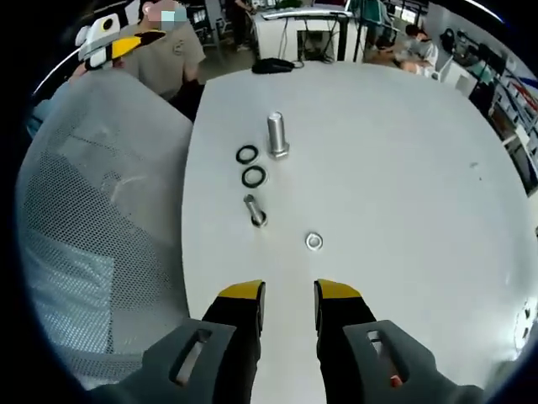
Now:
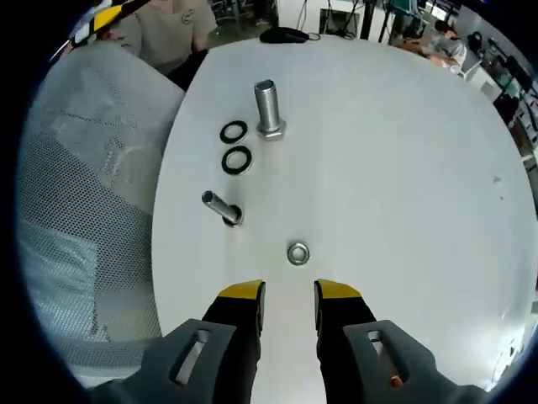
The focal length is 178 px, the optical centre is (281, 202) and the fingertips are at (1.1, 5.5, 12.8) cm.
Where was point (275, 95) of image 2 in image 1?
[283, 124]
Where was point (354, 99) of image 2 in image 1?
[342, 119]
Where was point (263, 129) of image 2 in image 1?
[273, 150]
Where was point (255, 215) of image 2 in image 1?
[275, 216]
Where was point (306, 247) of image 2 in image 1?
[320, 236]
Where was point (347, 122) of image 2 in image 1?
[338, 138]
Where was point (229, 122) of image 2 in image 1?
[242, 146]
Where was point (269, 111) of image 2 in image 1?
[278, 136]
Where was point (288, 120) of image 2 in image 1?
[291, 142]
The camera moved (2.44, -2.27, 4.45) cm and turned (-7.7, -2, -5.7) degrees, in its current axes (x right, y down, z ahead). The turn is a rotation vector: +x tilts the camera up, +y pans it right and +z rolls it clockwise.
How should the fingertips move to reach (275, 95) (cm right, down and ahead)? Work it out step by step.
In image 1: (283, 124)
Lens distortion: too large to triangulate
Estimated depth ≈ 13.7 cm
Right of the camera ≈ -0.6 cm
Down from the camera ≈ -9.4 cm
From the fingertips = (right, down, depth) − fingertips = (-0.6, -9.4, 13.7) − (1.1, 5.5, 12.8) = (-1.7, -14.9, 0.9) cm
Would the fingertips close on that exact spot? no
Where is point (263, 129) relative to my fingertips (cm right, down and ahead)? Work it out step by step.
In image 1: (273, 150)
Lens distortion: small
Corrected for the turn = (273, 150) rotated by (7.7, 2, 5.7) degrees = (286, 123)
Parallax in x = 286 − 263 = 23 px
Pixels from centre = 286 − 281 = 5 px
Depth = (focal length × move right − pixels from centre × move ahead) / parallax = (178 × 2.44 − 5 × 4.45) / 23 = (434.32 − 22.25) / 23 = 412.07 / 23 = 17.9 cm
Right of the camera ≈ -1.9 cm
Down from the camera ≈ -7.8 cm
From the fingertips = (right, down, depth) − fingertips = (-1.9, -7.8, 17.9) − (1.1, 5.5, 12.8) = (-3.0, -13.3, 5.1) cm
Would the fingertips close on that exact spot? no
